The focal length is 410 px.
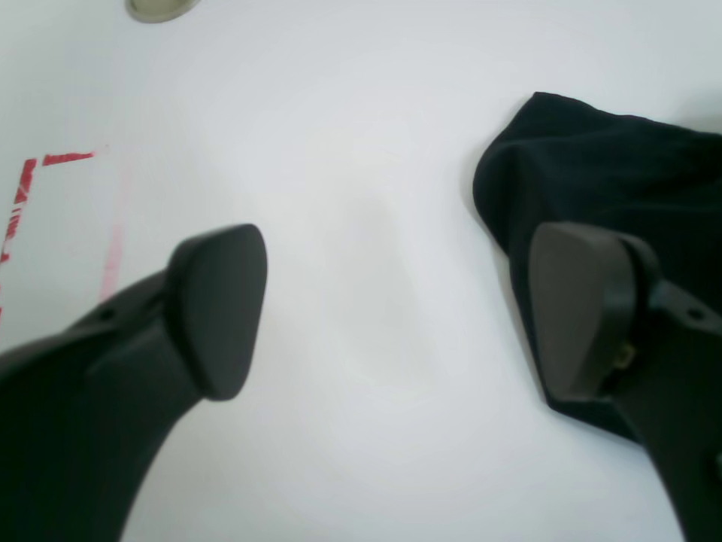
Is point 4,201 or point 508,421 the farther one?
point 4,201

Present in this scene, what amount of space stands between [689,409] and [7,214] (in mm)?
393

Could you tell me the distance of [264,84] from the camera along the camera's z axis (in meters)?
0.302

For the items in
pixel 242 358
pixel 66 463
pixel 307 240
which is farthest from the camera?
pixel 307 240

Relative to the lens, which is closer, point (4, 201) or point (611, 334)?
point (611, 334)

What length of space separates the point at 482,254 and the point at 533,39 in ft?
0.523

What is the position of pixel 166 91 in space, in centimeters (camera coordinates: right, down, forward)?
(-14.2, -13.2, 32.1)

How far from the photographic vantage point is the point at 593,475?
16.8 cm

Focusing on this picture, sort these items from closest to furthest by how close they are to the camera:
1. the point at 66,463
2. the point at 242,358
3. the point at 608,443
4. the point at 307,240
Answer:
the point at 66,463 → the point at 242,358 → the point at 608,443 → the point at 307,240

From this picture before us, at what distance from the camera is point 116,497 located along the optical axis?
70mm

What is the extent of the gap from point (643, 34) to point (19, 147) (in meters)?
0.446

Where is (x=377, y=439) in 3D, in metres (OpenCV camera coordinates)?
(0.009, 0.082, 0.199)

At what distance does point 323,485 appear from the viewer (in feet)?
0.650

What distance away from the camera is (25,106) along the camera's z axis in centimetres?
35.0

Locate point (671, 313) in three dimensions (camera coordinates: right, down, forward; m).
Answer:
(0.052, 0.007, 0.063)

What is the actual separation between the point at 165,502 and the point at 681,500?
0.229 m

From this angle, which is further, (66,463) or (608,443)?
(608,443)

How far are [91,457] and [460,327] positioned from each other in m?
0.170

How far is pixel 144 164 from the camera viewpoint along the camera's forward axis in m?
0.300

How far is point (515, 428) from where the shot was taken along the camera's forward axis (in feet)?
0.604

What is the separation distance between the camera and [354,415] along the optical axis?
206mm

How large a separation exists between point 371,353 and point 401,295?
35mm

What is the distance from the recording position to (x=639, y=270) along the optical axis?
66mm
